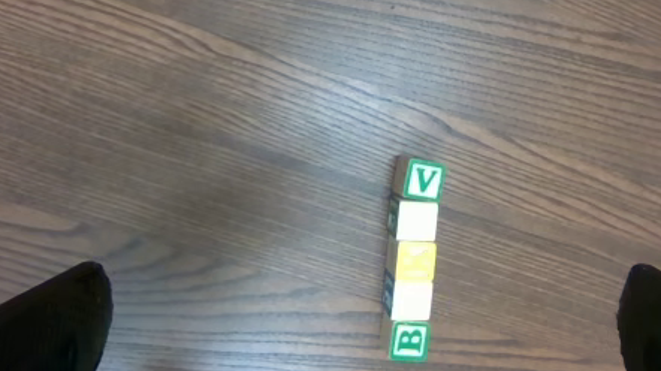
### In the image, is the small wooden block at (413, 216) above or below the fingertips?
Above.

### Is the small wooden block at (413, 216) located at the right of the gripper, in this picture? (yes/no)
Yes.

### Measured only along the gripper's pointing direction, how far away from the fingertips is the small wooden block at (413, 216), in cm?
22.5 cm.

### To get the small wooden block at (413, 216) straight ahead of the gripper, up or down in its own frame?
Down.

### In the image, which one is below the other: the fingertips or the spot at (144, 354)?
The spot at (144, 354).

